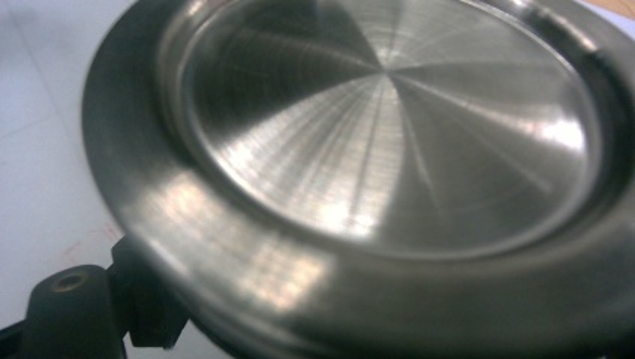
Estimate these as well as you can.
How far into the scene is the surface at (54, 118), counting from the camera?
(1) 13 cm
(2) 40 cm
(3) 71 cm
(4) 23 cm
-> (4) 23 cm
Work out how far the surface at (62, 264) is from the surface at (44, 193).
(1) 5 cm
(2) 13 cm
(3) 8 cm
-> (1) 5 cm
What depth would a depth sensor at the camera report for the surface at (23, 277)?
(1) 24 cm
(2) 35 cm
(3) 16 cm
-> (3) 16 cm
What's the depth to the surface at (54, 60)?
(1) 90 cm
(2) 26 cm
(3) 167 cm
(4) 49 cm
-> (2) 26 cm
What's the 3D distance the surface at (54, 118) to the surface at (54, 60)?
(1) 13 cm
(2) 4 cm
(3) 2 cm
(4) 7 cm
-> (4) 7 cm
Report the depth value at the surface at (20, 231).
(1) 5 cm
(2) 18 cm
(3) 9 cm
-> (2) 18 cm
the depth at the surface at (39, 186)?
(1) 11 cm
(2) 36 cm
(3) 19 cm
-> (3) 19 cm
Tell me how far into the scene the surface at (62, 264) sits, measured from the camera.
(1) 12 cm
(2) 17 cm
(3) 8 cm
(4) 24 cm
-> (2) 17 cm
